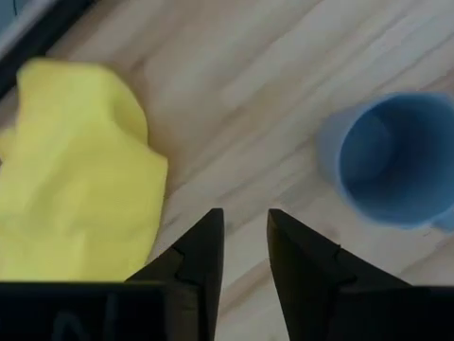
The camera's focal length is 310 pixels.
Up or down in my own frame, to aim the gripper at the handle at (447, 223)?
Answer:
down
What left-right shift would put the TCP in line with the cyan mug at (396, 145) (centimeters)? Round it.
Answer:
15 cm right
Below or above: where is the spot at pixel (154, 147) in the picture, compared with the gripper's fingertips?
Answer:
above
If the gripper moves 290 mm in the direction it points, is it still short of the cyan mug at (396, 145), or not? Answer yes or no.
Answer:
no
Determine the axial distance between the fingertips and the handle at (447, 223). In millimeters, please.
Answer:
93 mm
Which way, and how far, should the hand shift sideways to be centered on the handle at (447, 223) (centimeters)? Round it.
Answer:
15 cm right
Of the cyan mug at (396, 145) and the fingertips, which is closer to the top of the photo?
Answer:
the cyan mug at (396, 145)
